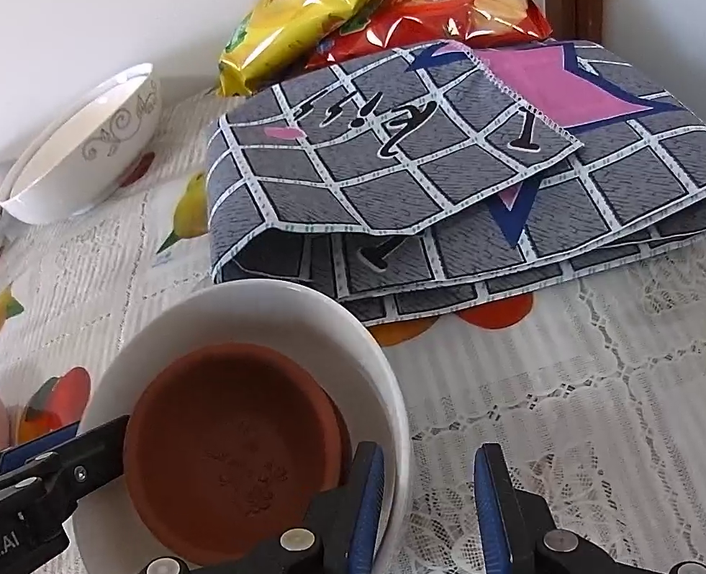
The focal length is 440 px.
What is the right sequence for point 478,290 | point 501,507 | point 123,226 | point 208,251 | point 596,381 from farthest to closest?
point 123,226 > point 208,251 > point 478,290 > point 596,381 > point 501,507

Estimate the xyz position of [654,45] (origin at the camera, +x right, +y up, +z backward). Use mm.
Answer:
(282, 257, -320)

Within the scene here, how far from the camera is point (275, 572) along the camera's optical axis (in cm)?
6.5

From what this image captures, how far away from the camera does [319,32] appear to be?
305 mm

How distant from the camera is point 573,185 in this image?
0.181 meters

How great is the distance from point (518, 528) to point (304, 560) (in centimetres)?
4.2

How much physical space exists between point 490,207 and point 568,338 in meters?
0.067

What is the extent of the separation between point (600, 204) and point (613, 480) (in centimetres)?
11.6

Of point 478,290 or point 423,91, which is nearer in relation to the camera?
point 478,290

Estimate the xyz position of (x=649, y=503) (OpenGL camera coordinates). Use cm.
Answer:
(10.3, -7.5, -11.7)

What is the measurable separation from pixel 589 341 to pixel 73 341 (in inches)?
11.95

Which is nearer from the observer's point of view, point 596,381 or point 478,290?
point 596,381

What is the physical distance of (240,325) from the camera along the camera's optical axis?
0.153m

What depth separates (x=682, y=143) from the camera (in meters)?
0.155

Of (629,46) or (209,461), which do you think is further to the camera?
(629,46)

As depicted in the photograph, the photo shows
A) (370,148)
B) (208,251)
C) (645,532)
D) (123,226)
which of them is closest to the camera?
(645,532)

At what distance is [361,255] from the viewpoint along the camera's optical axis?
19.1 centimetres

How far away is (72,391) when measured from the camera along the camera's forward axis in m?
0.231

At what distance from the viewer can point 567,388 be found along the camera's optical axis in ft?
0.498

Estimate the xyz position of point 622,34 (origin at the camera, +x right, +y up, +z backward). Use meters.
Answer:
(0.273, 0.292, -0.363)

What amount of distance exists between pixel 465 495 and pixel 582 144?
16.5 centimetres

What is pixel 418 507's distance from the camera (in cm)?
14.3

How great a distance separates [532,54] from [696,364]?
19.9 centimetres
